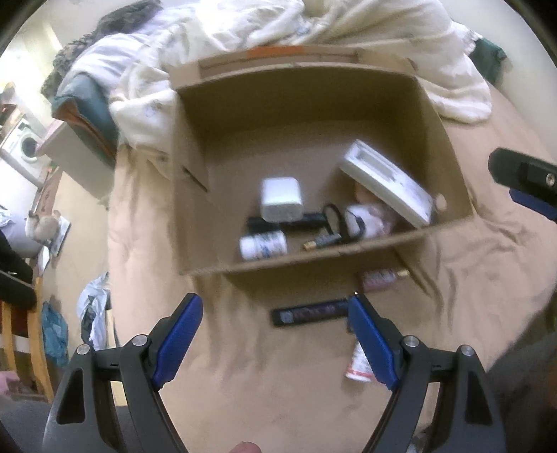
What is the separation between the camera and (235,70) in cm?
30.5

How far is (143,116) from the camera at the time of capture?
0.243 metres

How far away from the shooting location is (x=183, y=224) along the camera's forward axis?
17.5 cm

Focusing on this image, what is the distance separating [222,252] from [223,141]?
0.488ft

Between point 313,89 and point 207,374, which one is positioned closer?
point 207,374

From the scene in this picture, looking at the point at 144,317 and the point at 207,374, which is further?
the point at 144,317

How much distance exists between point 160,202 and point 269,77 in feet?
0.768

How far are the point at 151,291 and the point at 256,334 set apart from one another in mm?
148

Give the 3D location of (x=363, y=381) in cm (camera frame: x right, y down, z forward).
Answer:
(9.2, 16.2, 17.7)

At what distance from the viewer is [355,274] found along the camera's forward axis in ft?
0.760

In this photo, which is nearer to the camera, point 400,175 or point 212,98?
point 212,98

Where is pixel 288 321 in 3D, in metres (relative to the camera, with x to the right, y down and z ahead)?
(0.010, 0.097, 0.210)

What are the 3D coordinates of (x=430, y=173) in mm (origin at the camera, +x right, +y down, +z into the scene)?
(190, -68, 220)

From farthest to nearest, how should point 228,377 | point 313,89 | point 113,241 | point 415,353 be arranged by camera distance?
point 113,241 → point 313,89 → point 228,377 → point 415,353

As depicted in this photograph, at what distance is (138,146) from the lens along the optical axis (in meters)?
0.271

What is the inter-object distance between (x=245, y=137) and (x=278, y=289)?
0.199 meters

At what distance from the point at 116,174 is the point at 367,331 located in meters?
0.489

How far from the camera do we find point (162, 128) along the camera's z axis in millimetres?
249

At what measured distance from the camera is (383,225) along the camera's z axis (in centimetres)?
22.8

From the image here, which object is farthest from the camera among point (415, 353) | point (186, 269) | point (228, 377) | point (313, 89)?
point (313, 89)

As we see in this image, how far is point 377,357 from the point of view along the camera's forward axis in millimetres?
71

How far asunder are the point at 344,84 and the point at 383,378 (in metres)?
0.271

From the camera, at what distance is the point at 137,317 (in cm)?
22.8
